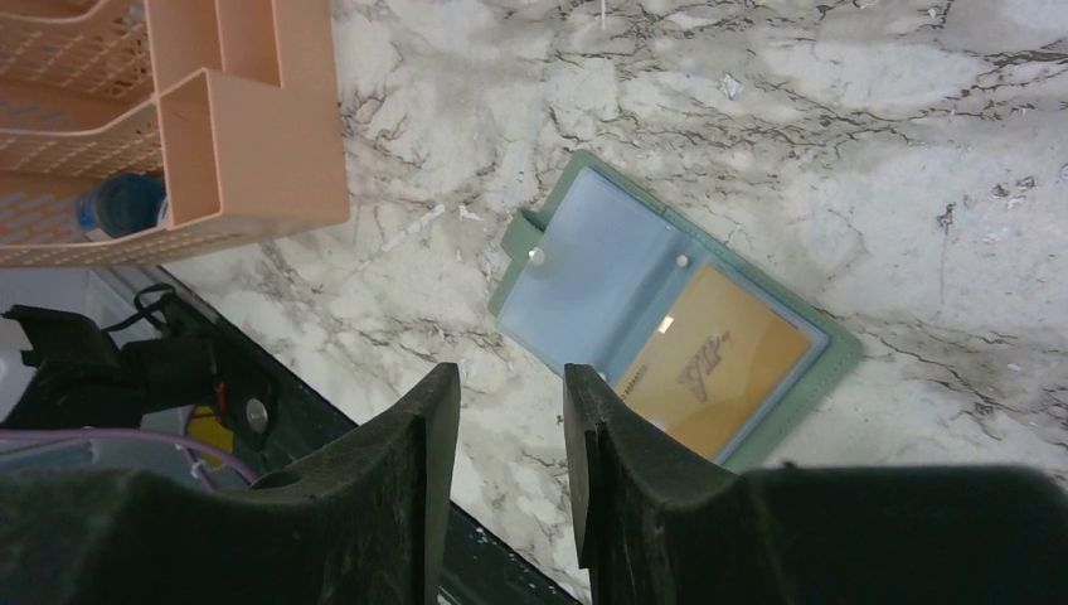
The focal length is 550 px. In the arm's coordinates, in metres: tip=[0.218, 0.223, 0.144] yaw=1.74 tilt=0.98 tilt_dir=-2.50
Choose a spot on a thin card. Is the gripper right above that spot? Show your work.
Thin card: pixel (721, 352)
Going straight down, the gripper lands at: (669, 334)
Error right in the picture ≈ 0.024 m
Error up in the picture ≈ -0.007 m
Picture right, in the arm's axes = (cos(yaw), sin(yaw)) = (cos(1.74), sin(1.74)) = (-0.168, 0.986)
Picture up, in the arm's axes = (-sin(yaw), cos(yaw)) = (-0.986, -0.168)
Move = error right × picture right + error up × picture up = 0.024 × (-0.168, 0.986) + (-0.007) × (-0.986, -0.168) = (0.003, 0.025) m
Goal = tip + move = (0.218, 0.223) + (0.003, 0.025) = (0.221, 0.248) m
Distance to move = √(0.003² + 0.025²) = 0.025 m
Lined up (within 0.02 m)? 0.025 ≥ 0.02, so no
